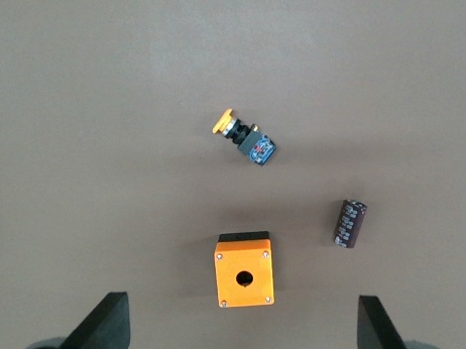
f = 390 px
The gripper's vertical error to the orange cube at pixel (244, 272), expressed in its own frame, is 13 centimetres down.
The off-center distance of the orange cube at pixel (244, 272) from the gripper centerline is 2 centimetres to the left.
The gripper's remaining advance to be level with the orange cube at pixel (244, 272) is 34 centimetres.
